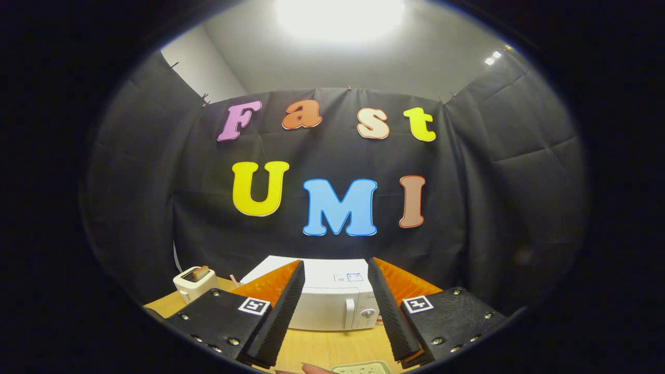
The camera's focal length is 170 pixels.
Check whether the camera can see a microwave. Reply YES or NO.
YES
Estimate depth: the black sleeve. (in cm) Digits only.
not in frame
